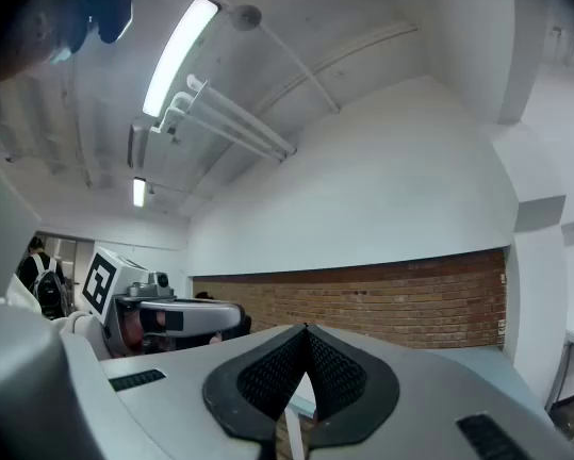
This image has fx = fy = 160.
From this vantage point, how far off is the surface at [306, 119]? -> 173.0 cm.
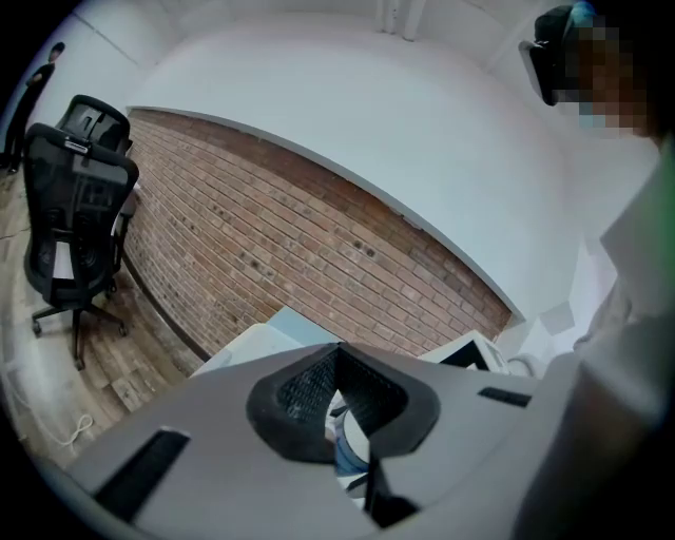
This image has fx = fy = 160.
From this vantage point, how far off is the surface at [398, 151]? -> 55.2 cm.
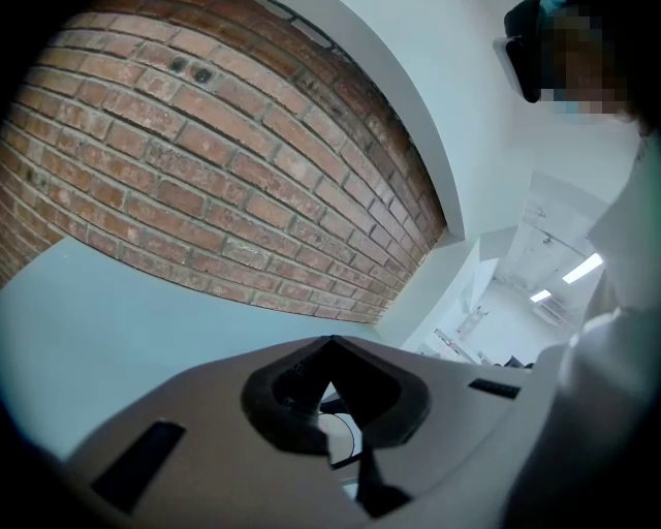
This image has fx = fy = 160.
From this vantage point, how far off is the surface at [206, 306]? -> 31.0 cm.
